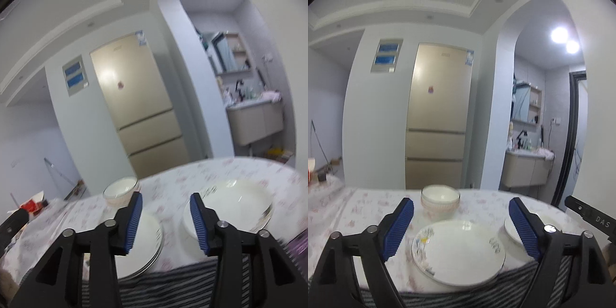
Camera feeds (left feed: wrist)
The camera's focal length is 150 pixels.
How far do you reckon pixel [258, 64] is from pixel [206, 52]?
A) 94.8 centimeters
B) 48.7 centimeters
A) 94.8 centimeters
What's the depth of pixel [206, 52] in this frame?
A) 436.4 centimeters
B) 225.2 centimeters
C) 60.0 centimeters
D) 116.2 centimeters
D) 116.2 centimeters
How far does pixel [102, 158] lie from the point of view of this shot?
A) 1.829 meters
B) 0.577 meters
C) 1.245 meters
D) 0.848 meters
A) 1.829 meters
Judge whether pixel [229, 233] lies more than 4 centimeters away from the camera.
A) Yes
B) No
A) Yes
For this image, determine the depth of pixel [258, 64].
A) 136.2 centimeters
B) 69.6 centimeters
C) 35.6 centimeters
A) 136.2 centimeters
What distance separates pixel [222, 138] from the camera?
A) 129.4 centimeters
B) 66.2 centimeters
A) 129.4 centimeters
